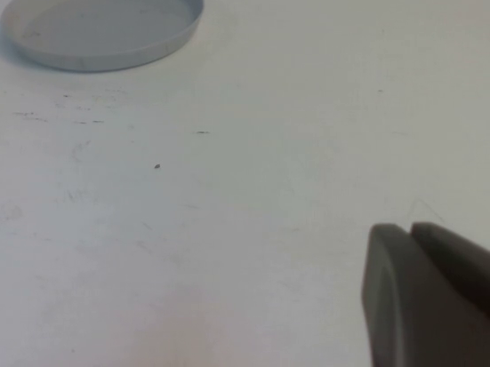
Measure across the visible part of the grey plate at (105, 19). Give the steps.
Physical span ≈ 17.5 cm
Edge pixels: (3, 27), (201, 13)
Span in the image = √((201 − 3)² + (27 − 13)²) = 198 px
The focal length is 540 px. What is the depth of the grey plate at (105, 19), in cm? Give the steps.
Distance = focal length × physical span ÷ span in the image = 540 × 17.5 ÷ 198 = 47.7 cm
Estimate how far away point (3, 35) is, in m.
0.499
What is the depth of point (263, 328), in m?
0.254
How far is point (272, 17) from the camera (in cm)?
50.9
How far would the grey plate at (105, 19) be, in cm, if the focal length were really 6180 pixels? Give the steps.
Distance = focal length × physical span ÷ span in the image = 6180 × 17.5 ÷ 198 = 546.2 cm
